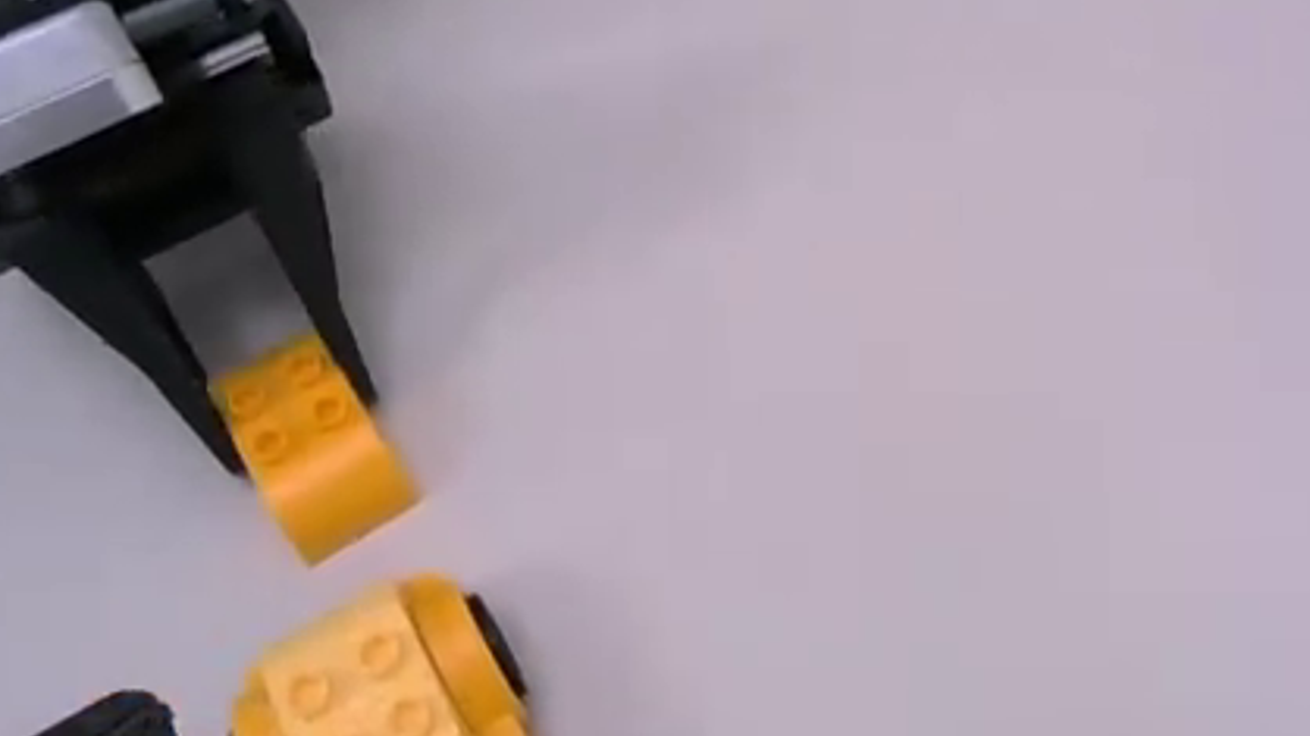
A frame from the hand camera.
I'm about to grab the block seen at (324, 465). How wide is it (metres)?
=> 0.032 metres
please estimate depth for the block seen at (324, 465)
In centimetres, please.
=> 30.7 centimetres
